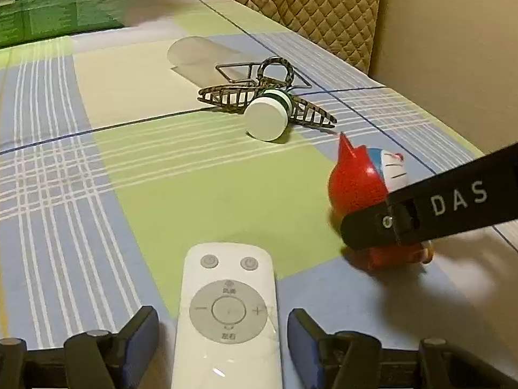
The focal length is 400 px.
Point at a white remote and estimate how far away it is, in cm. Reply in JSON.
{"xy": [227, 375], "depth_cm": 14.0}
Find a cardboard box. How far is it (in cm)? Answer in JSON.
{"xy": [66, 0], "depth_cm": 40.9}
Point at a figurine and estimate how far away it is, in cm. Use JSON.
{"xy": [363, 174], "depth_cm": 18.9}
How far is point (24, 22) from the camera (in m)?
0.41
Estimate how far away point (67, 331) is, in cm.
16.4
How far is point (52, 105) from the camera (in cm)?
31.0
